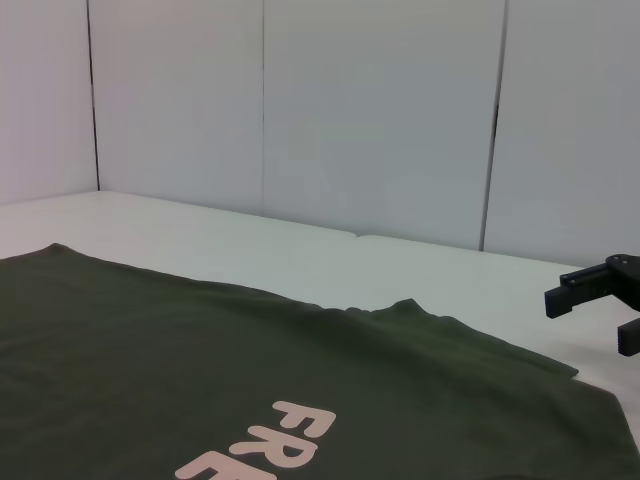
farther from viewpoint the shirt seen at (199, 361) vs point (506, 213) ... point (506, 213)
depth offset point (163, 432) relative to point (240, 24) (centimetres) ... -59.2
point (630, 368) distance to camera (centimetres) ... 49.5
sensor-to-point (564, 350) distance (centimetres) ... 52.8
